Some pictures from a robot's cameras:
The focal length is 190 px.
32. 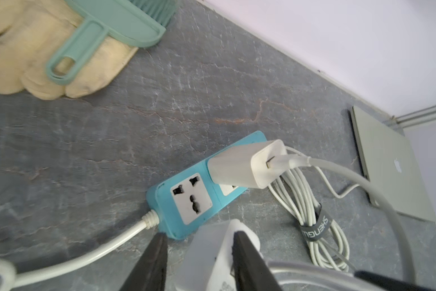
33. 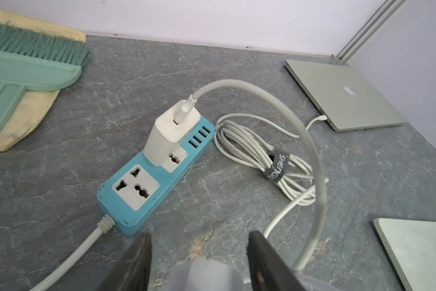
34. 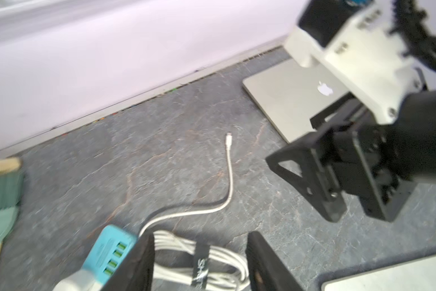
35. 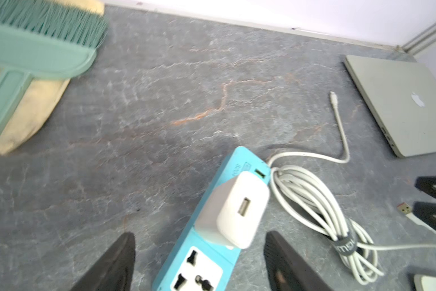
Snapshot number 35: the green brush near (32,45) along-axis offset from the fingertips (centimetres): 16.9
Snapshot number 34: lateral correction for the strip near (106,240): left
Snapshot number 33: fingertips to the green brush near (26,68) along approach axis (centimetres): 19.5
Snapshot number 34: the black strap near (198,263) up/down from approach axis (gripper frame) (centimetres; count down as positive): 18.0
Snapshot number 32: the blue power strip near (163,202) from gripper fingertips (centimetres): 7.4
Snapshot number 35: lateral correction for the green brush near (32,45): left
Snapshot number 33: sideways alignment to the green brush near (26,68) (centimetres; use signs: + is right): -22.0
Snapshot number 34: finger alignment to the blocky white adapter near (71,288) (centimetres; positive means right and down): (-14.9, 16.6)
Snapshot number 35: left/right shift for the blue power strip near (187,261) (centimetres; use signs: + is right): -0.7
